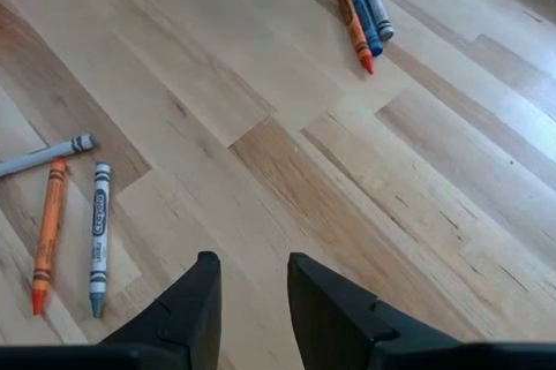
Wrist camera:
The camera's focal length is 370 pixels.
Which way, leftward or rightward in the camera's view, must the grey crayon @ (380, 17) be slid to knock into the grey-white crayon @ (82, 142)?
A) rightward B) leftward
B) leftward
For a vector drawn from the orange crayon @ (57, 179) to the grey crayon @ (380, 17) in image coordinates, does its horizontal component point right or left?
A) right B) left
A) right
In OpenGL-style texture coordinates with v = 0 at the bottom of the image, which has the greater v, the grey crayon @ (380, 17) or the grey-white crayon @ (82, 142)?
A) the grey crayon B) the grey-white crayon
A) the grey crayon
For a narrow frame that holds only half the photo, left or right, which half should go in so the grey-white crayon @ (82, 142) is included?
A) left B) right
A) left
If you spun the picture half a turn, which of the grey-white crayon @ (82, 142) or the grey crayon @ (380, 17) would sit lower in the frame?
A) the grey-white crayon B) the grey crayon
B) the grey crayon
